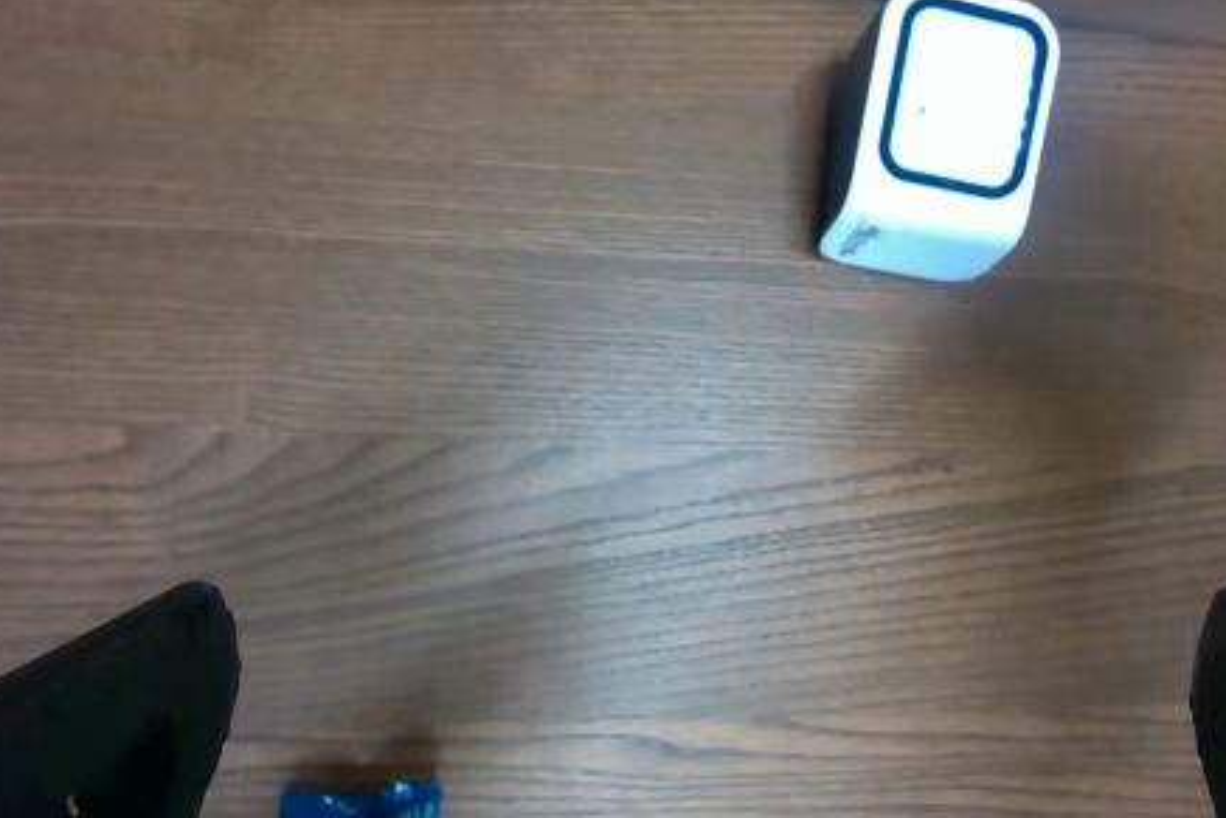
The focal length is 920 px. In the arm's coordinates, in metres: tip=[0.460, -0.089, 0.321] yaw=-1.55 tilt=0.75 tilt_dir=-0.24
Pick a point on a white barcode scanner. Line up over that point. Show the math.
White barcode scanner: pixel (940, 111)
Going straight down, the gripper lands at: (526, 579)
Gap right in the image: about 0.170 m
Gap up in the image: about 0.207 m
Image right, in the arm's axes = (cos(yaw), sin(yaw)) = (cos(-1.55), sin(-1.55)) = (0.021, -1.000)
Image up, in the arm's axes = (-sin(yaw), cos(yaw)) = (1.000, 0.021)
Move = gap right * image right + gap up * image up = 0.170 * (0.021, -1.000) + 0.207 * (1.000, 0.021) = (0.211, -0.166) m
Goal = tip + move = (0.460, -0.089) + (0.211, -0.166) = (0.671, -0.255) m
Distance to move = sqrt(0.211^2 + (-0.166)^2) = 0.268 m
Lined up before the move (within 0.02 m)? 0.268 >= 0.02, so no
